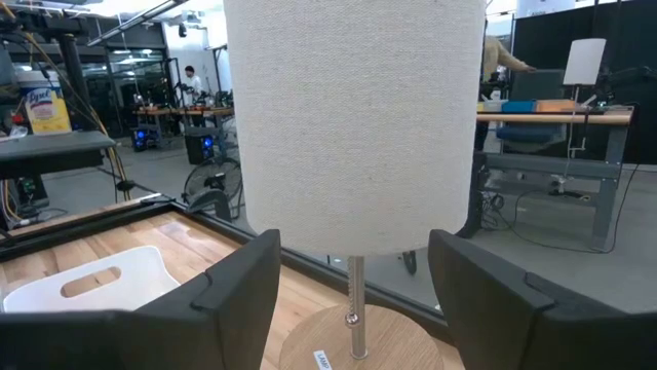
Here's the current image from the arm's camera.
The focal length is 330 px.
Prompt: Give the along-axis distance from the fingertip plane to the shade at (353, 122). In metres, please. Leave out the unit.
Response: 0.083

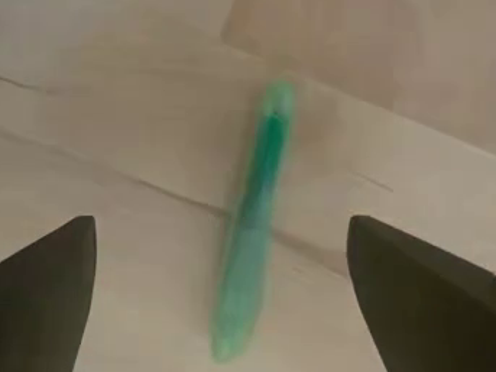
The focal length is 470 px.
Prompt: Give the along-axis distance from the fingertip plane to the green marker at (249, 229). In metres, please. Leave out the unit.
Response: 0.031

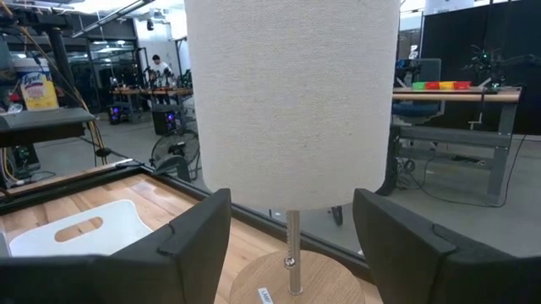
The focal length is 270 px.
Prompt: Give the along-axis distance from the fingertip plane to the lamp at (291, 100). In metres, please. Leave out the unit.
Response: 0.084

